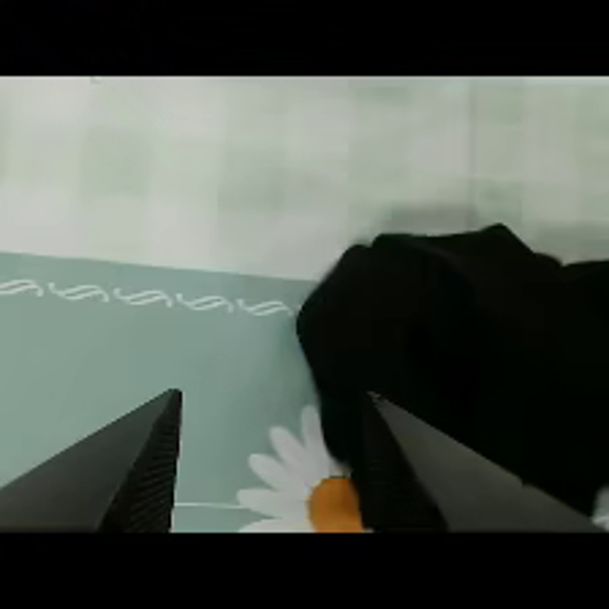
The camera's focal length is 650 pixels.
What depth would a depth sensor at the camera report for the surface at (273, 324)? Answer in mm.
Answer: about 379 mm
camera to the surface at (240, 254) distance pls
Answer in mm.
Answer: about 381 mm
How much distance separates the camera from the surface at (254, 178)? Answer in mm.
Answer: about 388 mm
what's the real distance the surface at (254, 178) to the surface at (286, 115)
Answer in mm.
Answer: about 45 mm
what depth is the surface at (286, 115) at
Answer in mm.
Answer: about 397 mm
